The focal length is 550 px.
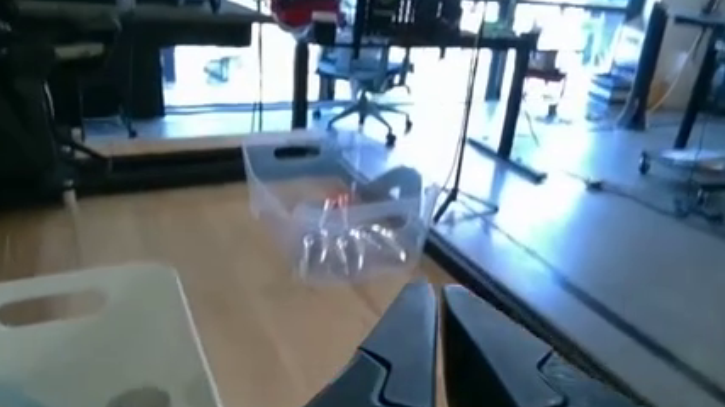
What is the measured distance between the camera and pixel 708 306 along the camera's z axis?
208.9 centimetres

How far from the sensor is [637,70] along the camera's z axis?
434.2cm

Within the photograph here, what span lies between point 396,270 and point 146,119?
10.917ft

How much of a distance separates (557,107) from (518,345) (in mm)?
4739

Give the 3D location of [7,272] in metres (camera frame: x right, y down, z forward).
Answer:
(-0.297, 0.058, 0.477)

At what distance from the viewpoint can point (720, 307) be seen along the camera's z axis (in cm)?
208.3

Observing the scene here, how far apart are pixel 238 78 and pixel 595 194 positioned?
237.2cm

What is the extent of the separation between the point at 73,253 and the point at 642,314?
2031 mm

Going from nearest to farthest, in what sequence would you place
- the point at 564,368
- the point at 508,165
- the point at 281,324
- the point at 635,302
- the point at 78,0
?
the point at 564,368 → the point at 281,324 → the point at 78,0 → the point at 635,302 → the point at 508,165

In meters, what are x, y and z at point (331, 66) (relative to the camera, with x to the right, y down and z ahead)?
(-0.185, -0.852, 3.453)

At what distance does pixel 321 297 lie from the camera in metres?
0.479

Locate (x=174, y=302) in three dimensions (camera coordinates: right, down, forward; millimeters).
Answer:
(-113, 60, 338)

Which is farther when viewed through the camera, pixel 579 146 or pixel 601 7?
pixel 601 7

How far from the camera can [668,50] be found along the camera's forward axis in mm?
4561

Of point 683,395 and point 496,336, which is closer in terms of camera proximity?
point 496,336

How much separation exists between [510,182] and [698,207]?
1.047 meters

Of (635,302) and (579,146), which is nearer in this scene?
(635,302)

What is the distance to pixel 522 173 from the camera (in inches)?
129.79

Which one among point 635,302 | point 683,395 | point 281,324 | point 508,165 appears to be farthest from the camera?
point 508,165

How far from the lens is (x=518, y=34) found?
2772 millimetres

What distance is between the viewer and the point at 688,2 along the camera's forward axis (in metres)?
4.592

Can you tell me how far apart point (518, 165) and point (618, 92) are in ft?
6.898

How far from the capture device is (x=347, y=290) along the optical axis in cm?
48.9
